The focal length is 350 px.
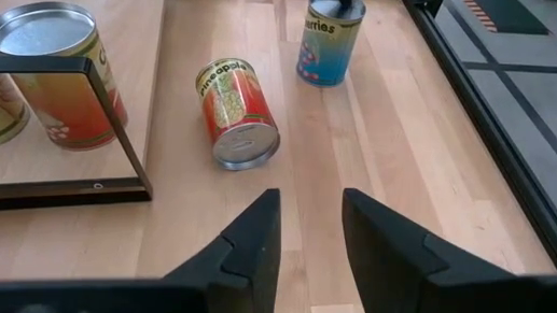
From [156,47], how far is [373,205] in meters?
0.372

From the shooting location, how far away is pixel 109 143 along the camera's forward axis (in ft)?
1.004

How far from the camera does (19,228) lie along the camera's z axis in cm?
29.8

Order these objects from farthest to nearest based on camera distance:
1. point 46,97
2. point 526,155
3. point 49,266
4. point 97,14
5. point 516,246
point 526,155
point 97,14
point 516,246
point 49,266
point 46,97

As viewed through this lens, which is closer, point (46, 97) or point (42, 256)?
point (46, 97)

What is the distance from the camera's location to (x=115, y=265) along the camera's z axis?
288 millimetres

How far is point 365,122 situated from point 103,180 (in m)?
0.289

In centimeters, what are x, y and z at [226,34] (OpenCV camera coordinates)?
(-7.5, -17.7, 50.1)

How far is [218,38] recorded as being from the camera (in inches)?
19.42

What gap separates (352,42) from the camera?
16.18 inches

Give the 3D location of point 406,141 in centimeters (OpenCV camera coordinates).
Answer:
(15.2, -1.8, 40.8)

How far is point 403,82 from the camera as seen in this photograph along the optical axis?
474 mm

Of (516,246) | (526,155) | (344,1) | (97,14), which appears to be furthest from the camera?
(526,155)

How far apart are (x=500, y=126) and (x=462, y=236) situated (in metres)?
0.167

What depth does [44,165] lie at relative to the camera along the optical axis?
0.941 ft

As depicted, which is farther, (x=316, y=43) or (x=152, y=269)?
(x=316, y=43)

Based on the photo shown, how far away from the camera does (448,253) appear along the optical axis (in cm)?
6.6

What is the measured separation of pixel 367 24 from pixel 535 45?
2.441 metres

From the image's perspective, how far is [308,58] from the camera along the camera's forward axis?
428 mm

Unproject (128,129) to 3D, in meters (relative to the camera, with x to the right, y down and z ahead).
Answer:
(-0.136, -0.025, 0.319)

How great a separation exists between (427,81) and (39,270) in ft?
1.602

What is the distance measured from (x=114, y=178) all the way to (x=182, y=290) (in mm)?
282
